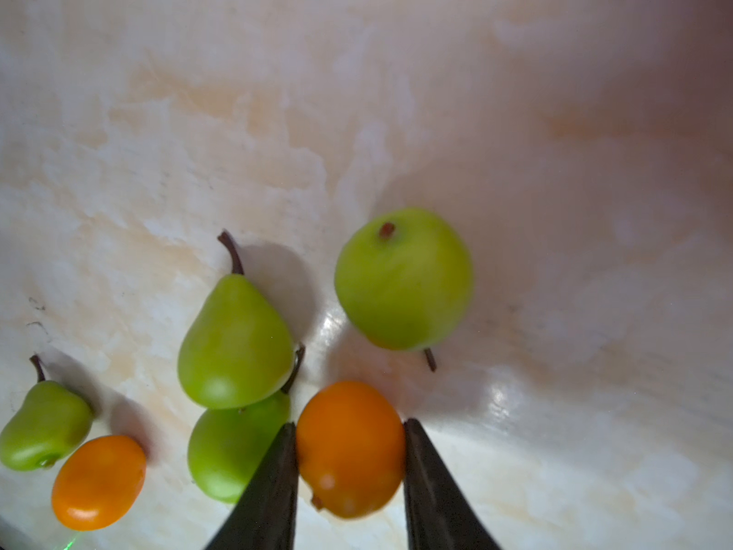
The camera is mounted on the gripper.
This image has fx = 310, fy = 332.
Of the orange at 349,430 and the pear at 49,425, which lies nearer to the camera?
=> The orange
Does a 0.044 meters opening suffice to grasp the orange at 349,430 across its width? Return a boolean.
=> True
